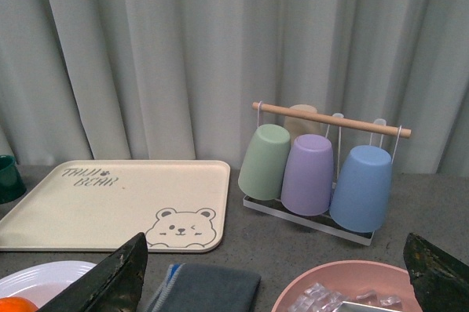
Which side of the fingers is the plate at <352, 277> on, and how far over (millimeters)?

Should be 107 millimeters to the right.

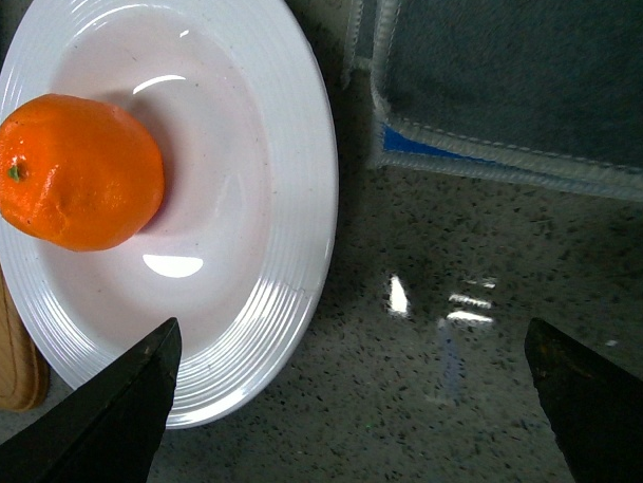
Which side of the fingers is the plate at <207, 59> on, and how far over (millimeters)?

Should be 53 millimeters to the left.

